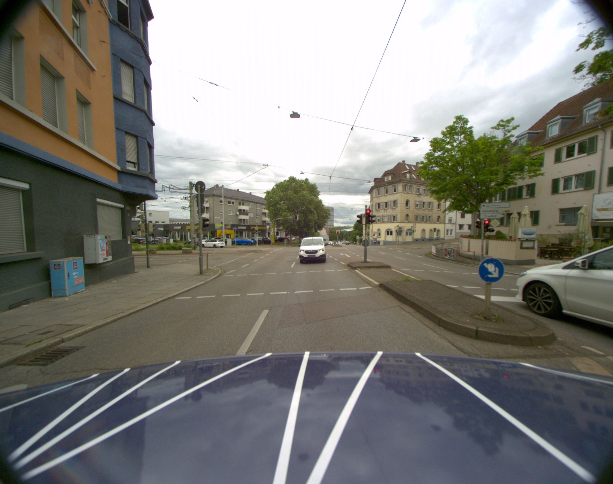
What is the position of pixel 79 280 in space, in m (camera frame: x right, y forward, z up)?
(-6.99, 6.58, -1.09)

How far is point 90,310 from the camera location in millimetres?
5441

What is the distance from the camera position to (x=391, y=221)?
46775 millimetres

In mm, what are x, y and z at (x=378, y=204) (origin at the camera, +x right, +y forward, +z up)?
(16562, 50079, 9319)

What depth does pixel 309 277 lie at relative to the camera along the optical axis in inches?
436

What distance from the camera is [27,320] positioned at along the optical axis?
469 cm

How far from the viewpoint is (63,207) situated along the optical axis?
670 centimetres

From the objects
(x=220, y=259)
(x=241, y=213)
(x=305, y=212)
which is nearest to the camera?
(x=220, y=259)

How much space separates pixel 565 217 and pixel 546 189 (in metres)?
3.23

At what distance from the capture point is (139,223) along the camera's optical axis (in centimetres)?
1391

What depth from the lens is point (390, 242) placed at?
47191 mm

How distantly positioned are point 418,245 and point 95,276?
4763 centimetres

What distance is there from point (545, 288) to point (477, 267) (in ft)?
46.4

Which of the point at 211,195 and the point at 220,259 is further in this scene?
the point at 211,195

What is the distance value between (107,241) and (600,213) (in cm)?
3238

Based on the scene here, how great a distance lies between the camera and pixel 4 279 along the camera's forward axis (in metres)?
4.82

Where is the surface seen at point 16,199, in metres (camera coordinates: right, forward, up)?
(-7.28, 5.39, 1.13)

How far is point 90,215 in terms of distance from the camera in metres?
8.06

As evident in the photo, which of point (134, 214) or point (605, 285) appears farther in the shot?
point (134, 214)

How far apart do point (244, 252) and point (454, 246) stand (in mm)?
35642

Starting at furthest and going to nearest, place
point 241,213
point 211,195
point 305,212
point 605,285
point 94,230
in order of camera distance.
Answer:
point 241,213 → point 211,195 → point 305,212 → point 94,230 → point 605,285

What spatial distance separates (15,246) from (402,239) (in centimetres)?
4865

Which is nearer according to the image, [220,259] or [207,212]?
[220,259]
